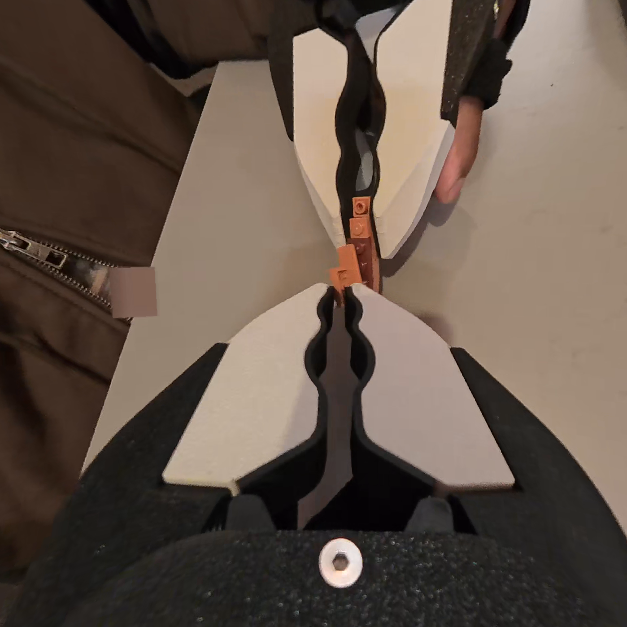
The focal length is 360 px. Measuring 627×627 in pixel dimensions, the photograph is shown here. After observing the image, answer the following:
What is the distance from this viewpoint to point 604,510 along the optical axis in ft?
0.19

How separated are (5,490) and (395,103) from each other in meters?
0.32

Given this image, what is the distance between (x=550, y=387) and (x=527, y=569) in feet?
0.44

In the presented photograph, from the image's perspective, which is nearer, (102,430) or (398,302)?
(398,302)

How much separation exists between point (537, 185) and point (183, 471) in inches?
8.36

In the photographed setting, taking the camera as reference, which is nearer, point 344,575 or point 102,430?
point 344,575

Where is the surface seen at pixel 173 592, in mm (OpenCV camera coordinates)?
(-18, 36, 48)

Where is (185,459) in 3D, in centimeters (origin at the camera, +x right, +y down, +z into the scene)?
(-2.3, 2.7, 6.9)

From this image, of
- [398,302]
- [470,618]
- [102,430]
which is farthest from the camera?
[102,430]

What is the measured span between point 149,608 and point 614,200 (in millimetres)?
235

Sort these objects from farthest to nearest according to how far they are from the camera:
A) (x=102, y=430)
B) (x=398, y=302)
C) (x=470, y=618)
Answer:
(x=102, y=430) > (x=398, y=302) > (x=470, y=618)

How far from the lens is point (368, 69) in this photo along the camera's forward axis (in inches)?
5.84

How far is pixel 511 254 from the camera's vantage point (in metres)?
0.18

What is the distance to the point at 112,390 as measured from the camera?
22.9cm

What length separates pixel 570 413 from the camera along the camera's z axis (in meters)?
0.15

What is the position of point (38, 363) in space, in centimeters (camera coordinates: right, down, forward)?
(-17.0, 3.0, 24.3)

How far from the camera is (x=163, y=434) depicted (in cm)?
7.4

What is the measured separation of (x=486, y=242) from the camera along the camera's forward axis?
18.6 centimetres

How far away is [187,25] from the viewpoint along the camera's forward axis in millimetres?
295

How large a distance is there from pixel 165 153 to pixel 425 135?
24.0 cm

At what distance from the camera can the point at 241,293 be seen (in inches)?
8.78

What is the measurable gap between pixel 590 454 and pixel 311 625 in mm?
157
